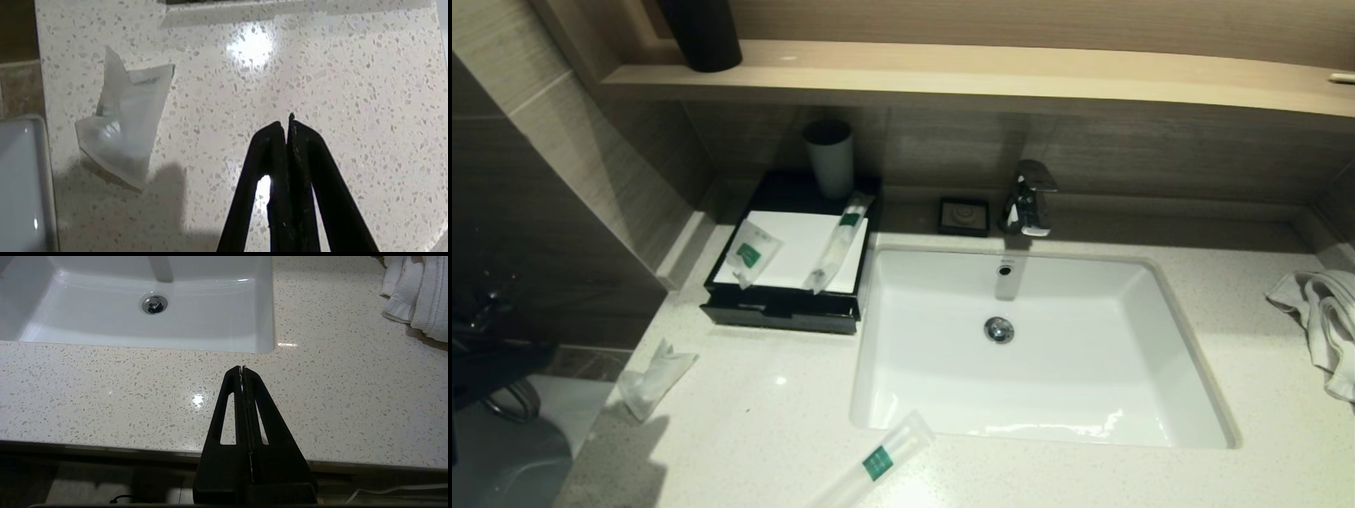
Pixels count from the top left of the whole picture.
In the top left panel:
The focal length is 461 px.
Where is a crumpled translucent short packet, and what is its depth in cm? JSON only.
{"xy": [126, 115], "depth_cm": 31.3}
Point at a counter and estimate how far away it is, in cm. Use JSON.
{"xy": [346, 85], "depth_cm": 36.0}
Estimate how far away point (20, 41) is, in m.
0.520
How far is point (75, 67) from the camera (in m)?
0.341
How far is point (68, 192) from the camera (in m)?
0.333
